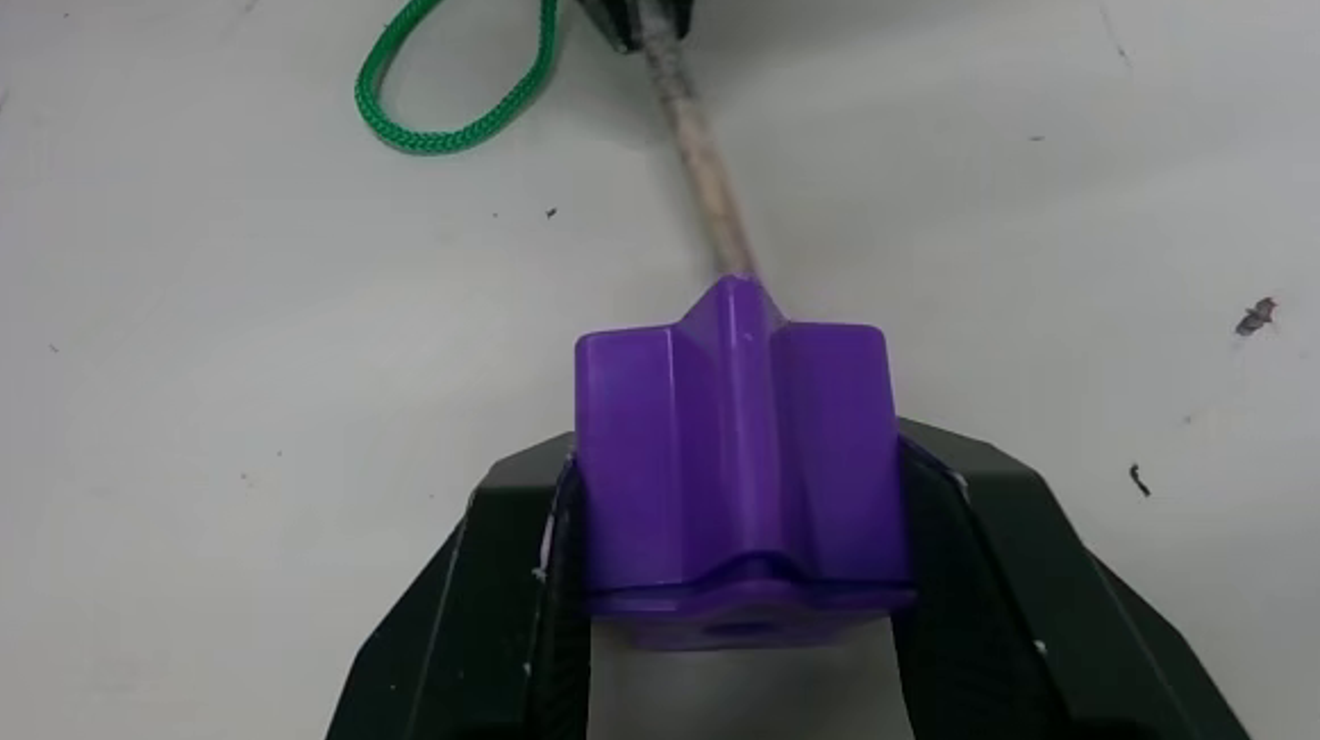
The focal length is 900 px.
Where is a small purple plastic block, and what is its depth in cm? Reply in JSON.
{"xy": [732, 427], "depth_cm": 7.8}
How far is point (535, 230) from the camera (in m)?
0.124
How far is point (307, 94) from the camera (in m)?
0.138
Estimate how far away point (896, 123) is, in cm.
12.9
